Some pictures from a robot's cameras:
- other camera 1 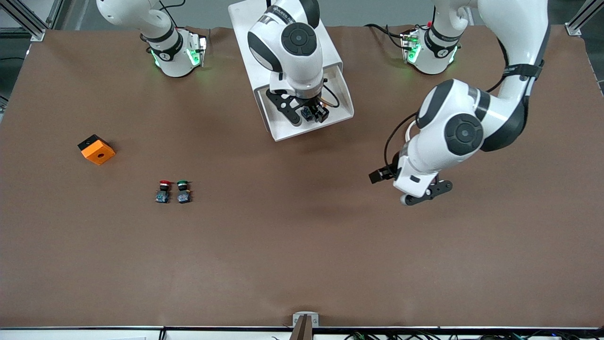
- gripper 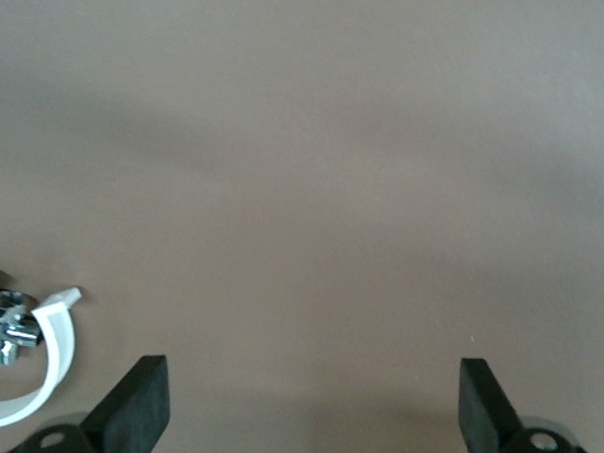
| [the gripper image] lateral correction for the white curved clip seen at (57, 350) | left |
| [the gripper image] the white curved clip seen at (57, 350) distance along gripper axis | 20.9 centimetres |
